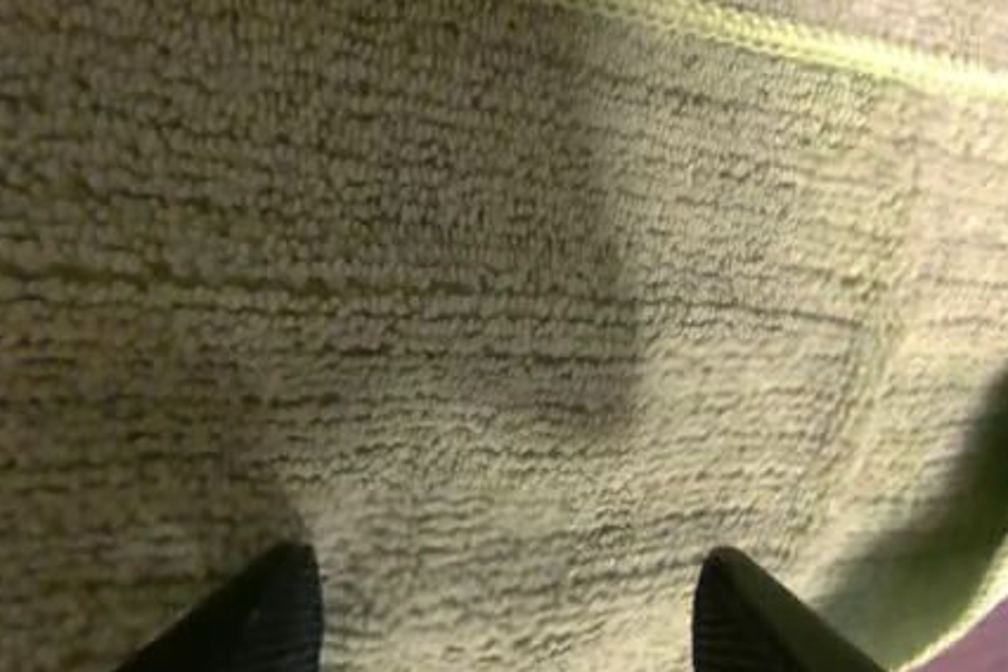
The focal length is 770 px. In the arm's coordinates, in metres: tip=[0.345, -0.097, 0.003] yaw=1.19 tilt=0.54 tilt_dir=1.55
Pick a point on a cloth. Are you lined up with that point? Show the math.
Cloth: pixel (275, 235)
Where the gripper would land: (442, 527)
Gap right in the picture ≈ -0.020 m
Gap up in the picture ≈ 0.043 m
Picture right, in the arm's axes = (cos(yaw), sin(yaw)) = (cos(1.19), sin(1.19)) = (0.372, 0.928)
Picture up, in the arm's axes = (-sin(yaw), cos(yaw)) = (-0.928, 0.372)
Move = gap right × picture right + gap up × picture up = -0.020 × (0.372, 0.928) + 0.043 × (-0.928, 0.372) = (-0.047, -0.003) m
Target = tip + move = (0.345, -0.097) + (-0.047, -0.003) = (0.298, -0.100) m
Distance to move = √((-0.047)² + (-0.003)²) = 0.047 m
Lined up (within 0.02 m)? 0.047 ≥ 0.02, so no
